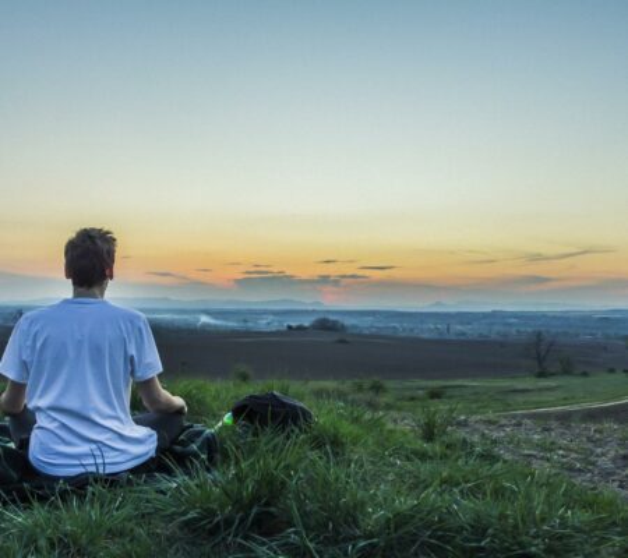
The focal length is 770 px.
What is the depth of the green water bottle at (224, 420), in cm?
571.9
